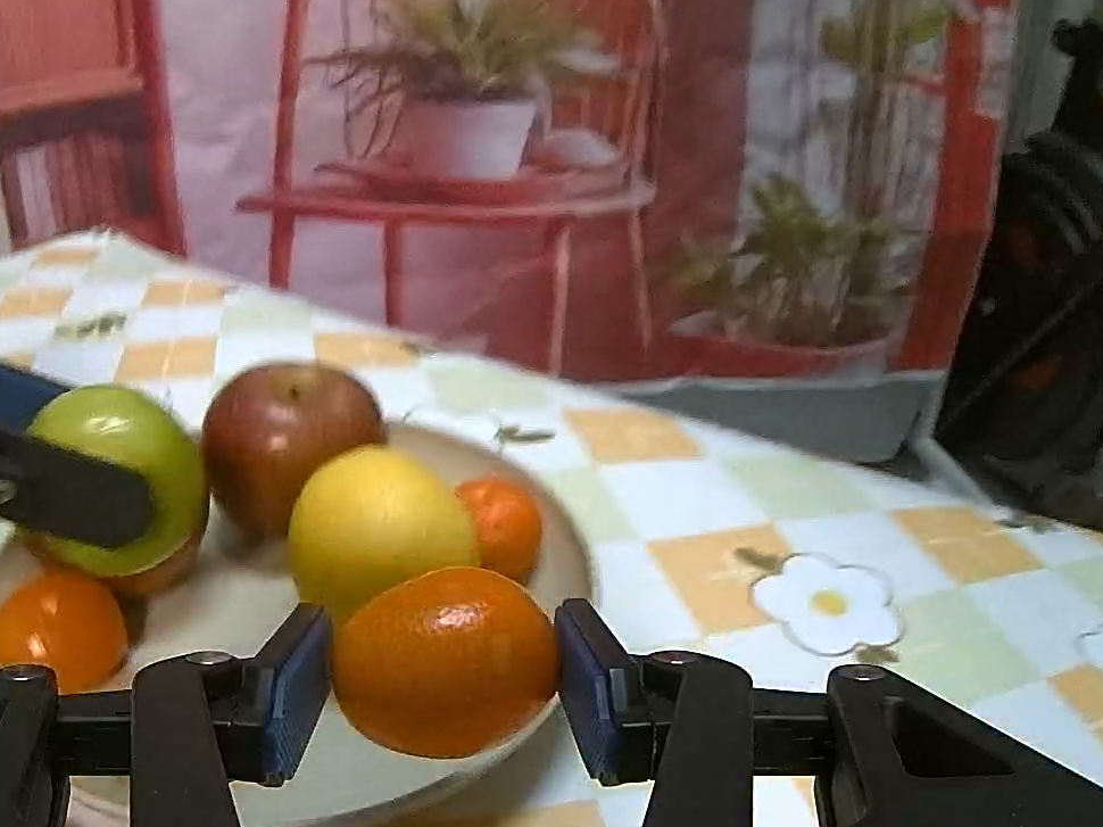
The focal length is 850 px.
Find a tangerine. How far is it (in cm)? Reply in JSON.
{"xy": [447, 664], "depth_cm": 12.5}
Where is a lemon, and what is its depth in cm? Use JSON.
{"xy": [378, 520], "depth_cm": 22.6}
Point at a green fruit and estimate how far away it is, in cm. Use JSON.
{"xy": [113, 422], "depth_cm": 18.6}
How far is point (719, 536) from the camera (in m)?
0.30
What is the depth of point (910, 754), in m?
0.07
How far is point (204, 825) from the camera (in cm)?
6.4
